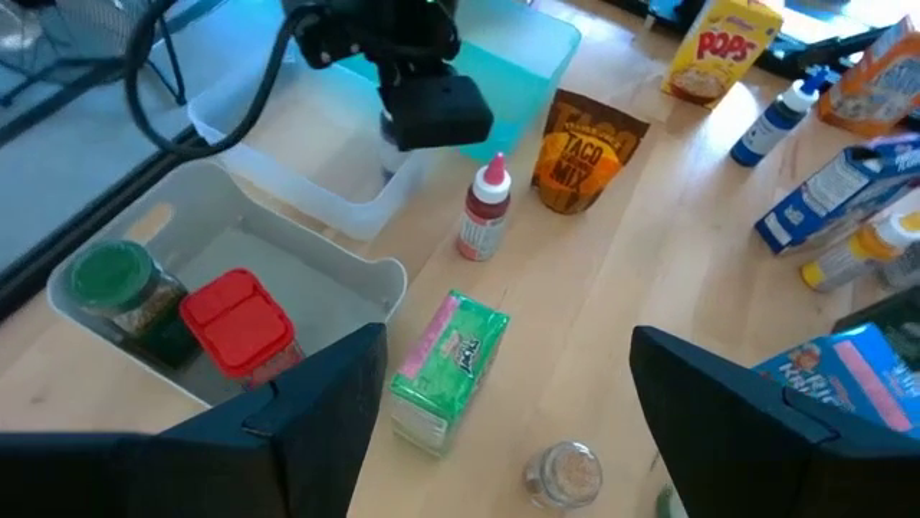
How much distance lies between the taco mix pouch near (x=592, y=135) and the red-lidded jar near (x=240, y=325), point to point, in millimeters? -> 303 mm
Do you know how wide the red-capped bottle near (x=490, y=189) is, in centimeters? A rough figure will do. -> 3 cm
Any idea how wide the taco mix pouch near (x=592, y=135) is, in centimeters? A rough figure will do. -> 7 cm
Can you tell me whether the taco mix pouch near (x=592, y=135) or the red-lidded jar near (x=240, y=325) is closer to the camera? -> the red-lidded jar
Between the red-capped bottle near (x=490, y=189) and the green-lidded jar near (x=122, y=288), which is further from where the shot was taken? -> the red-capped bottle
